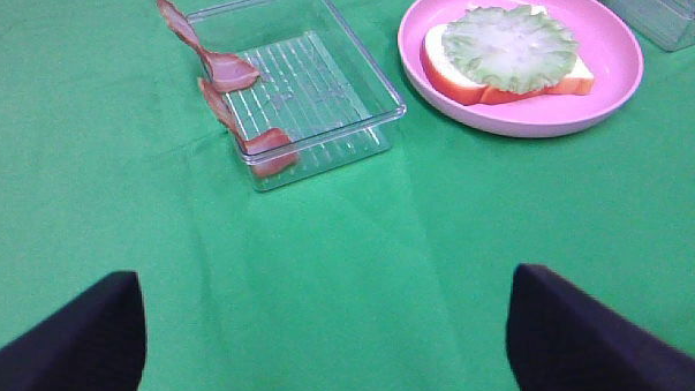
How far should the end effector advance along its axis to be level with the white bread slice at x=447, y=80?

0.383 m

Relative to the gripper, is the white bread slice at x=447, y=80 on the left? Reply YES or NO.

NO

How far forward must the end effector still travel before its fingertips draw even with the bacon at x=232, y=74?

0.423 m

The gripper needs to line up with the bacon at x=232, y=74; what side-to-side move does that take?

left: 0.080 m

